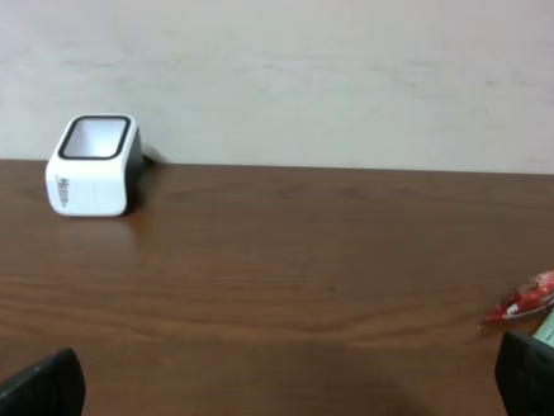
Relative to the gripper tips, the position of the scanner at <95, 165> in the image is higher.
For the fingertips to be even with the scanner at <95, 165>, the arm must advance 36.7 cm.
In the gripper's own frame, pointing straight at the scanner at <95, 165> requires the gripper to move down.
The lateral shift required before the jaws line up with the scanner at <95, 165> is 20.5 cm to the left.
